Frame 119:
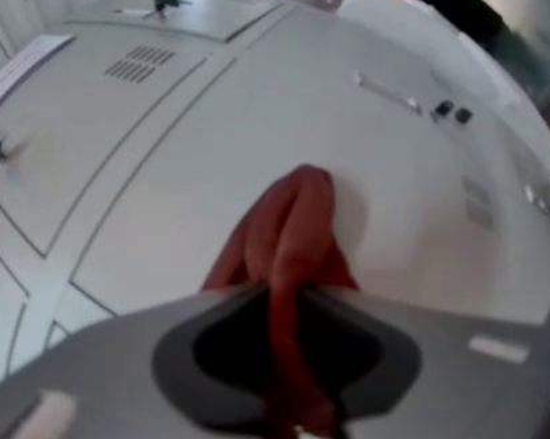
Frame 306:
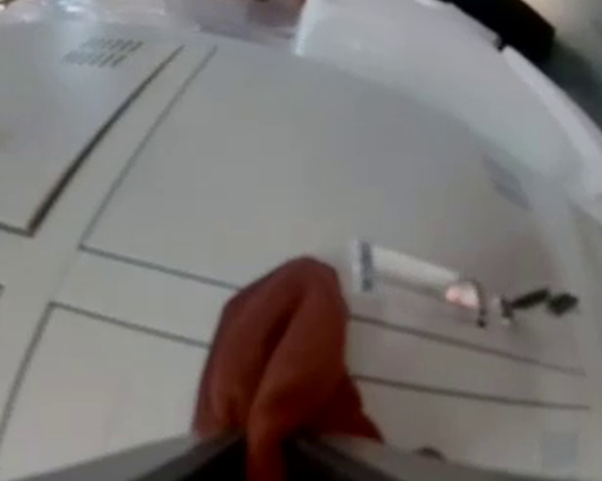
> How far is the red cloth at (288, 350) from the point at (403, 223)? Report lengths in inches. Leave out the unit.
5.6
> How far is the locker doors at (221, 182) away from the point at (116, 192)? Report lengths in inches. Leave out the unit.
2.5
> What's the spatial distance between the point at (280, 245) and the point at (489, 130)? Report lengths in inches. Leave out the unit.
16.3
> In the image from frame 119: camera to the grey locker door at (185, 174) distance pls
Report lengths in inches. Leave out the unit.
5.4
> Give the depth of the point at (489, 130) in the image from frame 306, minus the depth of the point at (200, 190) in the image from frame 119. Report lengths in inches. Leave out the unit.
10.5
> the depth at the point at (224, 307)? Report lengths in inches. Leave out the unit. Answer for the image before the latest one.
3.0
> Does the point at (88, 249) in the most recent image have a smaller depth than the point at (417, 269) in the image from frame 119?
Yes.
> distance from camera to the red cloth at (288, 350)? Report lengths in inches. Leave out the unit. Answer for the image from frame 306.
4.0
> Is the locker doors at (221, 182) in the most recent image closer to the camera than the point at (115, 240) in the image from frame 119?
No.
